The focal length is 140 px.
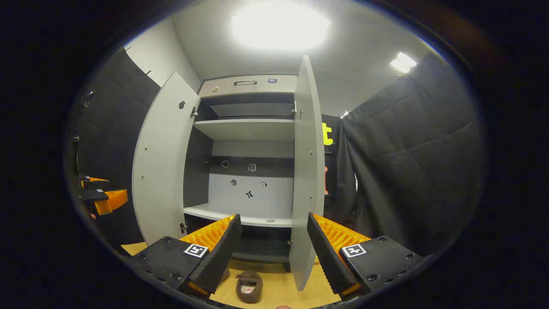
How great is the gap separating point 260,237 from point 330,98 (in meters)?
1.60

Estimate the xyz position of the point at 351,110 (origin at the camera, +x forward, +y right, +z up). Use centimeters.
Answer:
(126.0, 84.3, 59.1)

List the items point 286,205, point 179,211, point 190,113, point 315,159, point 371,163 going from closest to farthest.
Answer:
point 315,159, point 179,211, point 190,113, point 286,205, point 371,163

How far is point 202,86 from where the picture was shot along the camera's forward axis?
0.57 m

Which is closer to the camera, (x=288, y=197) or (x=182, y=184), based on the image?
(x=182, y=184)

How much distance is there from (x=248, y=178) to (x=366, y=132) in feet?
3.20

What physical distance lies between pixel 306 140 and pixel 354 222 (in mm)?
1085

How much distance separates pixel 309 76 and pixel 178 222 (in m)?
0.73

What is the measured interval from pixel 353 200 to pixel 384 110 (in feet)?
2.82

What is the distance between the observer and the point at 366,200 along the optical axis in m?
0.85

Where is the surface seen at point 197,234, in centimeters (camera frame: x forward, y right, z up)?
(8.5, -6.7, -7.4)

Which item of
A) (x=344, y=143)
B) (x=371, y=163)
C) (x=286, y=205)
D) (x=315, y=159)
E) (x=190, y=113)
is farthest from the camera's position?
(x=344, y=143)

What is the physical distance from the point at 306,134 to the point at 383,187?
32.77 inches

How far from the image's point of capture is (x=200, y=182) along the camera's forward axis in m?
0.64

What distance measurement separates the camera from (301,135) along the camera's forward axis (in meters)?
0.38

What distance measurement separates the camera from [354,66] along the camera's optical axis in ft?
3.48

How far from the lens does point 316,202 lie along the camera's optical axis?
0.678ft

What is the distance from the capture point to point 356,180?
1.03m

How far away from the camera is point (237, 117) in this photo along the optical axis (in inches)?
31.60

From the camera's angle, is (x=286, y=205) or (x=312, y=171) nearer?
(x=312, y=171)

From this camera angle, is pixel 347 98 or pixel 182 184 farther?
pixel 347 98

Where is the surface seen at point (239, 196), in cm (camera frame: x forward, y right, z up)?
(73.1, -20.6, -24.8)

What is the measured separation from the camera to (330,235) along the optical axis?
9.2cm
